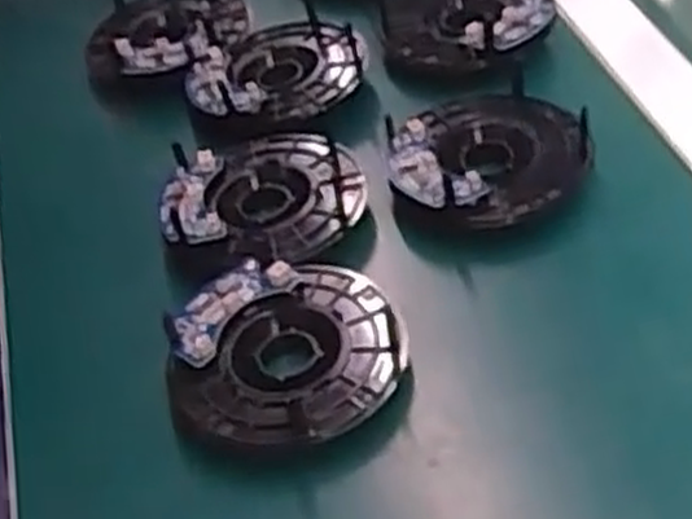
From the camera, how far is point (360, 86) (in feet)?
1.912

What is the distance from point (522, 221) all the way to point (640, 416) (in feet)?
0.377

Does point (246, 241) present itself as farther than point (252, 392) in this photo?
Yes

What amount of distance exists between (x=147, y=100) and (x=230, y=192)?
125 millimetres

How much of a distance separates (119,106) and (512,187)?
0.257 m

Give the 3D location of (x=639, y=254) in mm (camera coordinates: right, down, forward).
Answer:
(133, -2, 465)

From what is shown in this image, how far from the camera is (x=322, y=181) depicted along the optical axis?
522 mm

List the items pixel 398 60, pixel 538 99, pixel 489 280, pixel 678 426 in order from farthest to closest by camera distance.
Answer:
pixel 398 60 > pixel 538 99 > pixel 489 280 > pixel 678 426

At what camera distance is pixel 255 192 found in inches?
20.64

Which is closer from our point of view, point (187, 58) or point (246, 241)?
point (246, 241)

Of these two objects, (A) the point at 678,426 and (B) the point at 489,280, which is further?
(B) the point at 489,280

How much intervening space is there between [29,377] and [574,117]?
292 millimetres

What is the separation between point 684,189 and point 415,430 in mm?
178

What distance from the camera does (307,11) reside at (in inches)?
25.19

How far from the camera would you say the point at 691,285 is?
1.478ft

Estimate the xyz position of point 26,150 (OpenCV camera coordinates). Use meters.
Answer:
(-0.182, -0.061, 0.604)

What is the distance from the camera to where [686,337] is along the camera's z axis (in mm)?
433

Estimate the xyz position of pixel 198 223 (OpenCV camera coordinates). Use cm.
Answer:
(-7.0, -1.7, 49.9)

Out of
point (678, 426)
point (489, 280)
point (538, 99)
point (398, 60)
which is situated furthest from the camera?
point (398, 60)

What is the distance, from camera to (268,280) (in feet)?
1.516

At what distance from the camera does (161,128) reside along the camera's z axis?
1.940 feet

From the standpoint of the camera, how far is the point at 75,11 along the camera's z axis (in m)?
0.736

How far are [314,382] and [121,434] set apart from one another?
0.275 feet
